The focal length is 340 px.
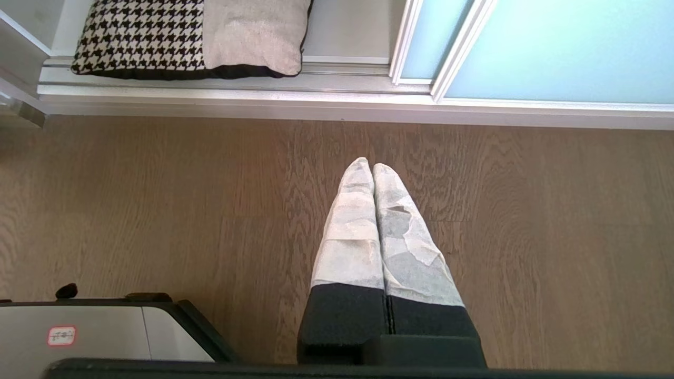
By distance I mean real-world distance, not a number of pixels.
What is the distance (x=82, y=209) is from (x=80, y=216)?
0.050 feet

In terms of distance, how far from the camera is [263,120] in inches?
31.39

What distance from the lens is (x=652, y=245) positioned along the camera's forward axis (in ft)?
2.464

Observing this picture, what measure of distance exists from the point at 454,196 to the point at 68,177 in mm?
863

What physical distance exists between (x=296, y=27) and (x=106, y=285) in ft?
2.104

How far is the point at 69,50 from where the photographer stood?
2.447 feet

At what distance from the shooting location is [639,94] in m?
0.683

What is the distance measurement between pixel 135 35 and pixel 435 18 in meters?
0.544

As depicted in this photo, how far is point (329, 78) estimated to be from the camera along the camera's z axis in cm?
73.9

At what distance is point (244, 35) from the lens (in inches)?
23.60

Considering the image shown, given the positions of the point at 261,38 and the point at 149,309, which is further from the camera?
the point at 261,38

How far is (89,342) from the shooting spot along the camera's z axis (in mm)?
423

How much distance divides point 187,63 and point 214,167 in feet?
0.742

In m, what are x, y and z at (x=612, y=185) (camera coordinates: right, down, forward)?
(0.636, -0.012, 0.776)

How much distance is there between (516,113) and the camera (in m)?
0.751

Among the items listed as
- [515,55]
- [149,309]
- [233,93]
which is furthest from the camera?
[233,93]

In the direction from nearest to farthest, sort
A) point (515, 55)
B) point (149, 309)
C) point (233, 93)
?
1. point (149, 309)
2. point (515, 55)
3. point (233, 93)

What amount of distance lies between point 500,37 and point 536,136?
0.351 m

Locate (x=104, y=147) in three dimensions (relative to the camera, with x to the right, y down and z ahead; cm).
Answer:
(-53.5, -10.0, 77.2)

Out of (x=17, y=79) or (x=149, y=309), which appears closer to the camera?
(x=149, y=309)

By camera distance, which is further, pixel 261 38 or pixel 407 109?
pixel 407 109

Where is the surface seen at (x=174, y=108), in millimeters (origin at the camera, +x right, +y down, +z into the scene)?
(-370, -186, 766)

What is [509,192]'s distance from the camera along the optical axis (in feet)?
2.495
